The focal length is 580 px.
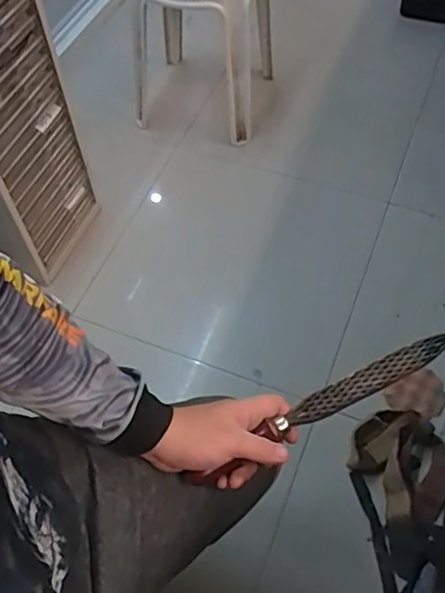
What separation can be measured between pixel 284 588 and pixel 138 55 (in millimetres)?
1310

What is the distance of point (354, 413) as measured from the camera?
46.60 inches

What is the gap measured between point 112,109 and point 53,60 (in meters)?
0.473

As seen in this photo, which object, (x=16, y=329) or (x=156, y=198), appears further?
(x=156, y=198)

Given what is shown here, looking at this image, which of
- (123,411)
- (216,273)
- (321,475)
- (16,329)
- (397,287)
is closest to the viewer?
(16,329)

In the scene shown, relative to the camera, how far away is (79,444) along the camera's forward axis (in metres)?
0.581

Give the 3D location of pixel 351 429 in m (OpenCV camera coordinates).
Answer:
(0.258, 0.268, 1.161)

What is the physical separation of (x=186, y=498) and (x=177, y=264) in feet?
3.713

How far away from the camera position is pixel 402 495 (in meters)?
1.086

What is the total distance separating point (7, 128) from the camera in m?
1.102

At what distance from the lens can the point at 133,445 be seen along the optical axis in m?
0.583

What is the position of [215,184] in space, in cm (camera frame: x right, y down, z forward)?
(-2.0, -31.9, 166.5)

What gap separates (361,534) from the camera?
3.547ft

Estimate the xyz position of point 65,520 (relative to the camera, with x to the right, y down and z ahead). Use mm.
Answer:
(-124, 177, 448)

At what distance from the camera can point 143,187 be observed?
68.31 inches

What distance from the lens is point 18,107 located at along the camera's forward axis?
1.086m

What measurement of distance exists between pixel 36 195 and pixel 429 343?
0.923 m

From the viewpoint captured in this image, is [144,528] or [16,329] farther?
[144,528]

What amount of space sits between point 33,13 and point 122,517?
91.6cm

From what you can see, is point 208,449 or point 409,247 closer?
point 208,449

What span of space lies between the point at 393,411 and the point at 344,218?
21.75 inches

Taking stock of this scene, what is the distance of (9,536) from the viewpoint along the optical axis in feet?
1.165

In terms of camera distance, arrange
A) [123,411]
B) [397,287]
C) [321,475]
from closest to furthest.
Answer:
[123,411]
[321,475]
[397,287]
